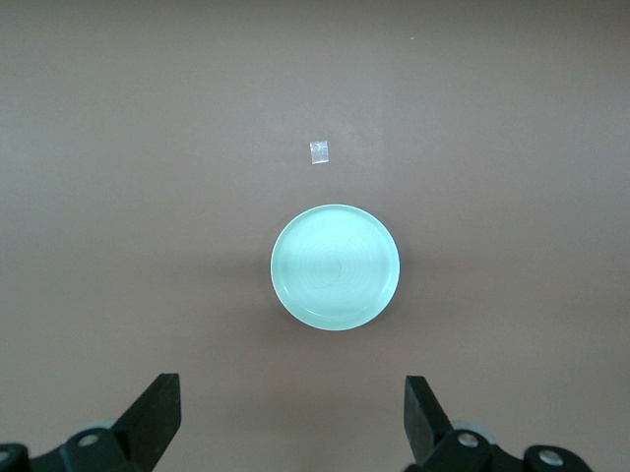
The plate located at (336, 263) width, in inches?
7.2 inches, roughly.
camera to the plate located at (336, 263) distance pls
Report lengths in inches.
Looks like 22.0 inches.
